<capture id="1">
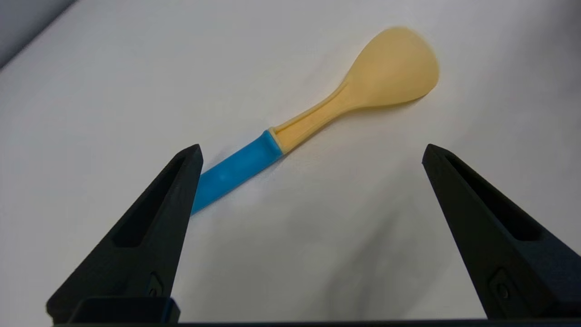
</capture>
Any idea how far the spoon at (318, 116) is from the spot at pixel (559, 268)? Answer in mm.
112
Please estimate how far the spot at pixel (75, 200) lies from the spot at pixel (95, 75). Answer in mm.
70
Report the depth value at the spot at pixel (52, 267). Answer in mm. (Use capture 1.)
154
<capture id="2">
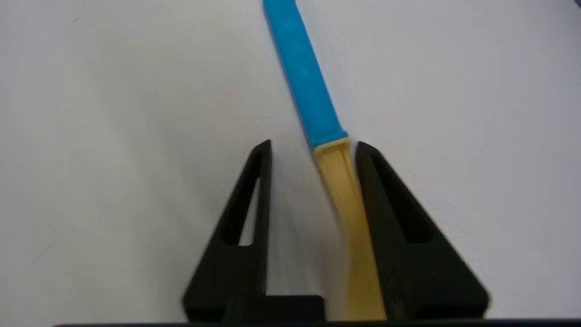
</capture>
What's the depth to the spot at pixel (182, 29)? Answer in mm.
112
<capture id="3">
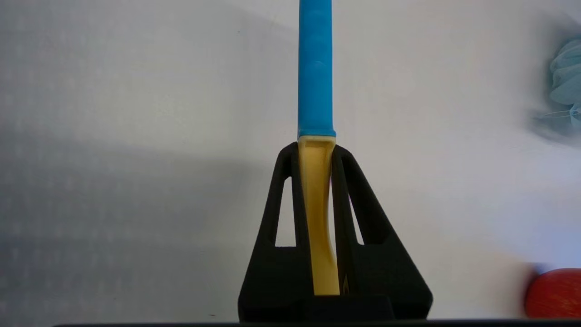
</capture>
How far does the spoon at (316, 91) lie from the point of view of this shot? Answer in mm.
114
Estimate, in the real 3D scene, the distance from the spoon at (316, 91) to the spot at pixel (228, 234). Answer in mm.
93
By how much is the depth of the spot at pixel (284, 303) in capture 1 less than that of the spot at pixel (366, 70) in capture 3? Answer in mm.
49
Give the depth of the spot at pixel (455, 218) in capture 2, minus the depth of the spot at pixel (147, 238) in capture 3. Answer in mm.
-34
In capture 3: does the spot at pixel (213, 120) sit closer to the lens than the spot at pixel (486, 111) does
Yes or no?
Yes
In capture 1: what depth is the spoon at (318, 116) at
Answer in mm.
155
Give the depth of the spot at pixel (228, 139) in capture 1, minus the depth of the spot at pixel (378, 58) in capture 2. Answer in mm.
49
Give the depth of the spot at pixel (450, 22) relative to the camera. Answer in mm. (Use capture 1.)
170
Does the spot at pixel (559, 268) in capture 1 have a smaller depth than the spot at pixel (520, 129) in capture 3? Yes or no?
Yes
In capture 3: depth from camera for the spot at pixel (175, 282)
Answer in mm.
150
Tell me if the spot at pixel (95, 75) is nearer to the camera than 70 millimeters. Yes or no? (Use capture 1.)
No
